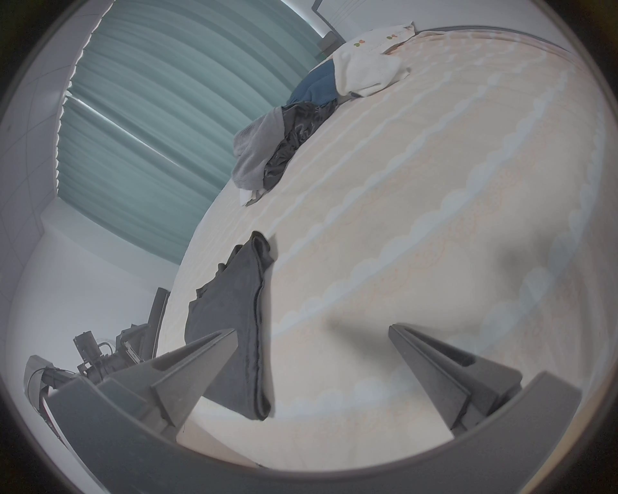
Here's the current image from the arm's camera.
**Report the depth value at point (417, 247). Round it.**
10 cm.

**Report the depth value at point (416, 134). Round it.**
14 cm.

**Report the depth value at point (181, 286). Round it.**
74 cm.

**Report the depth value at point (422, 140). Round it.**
13 cm.

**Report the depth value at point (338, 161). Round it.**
22 cm.

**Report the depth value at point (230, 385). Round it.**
15 cm.

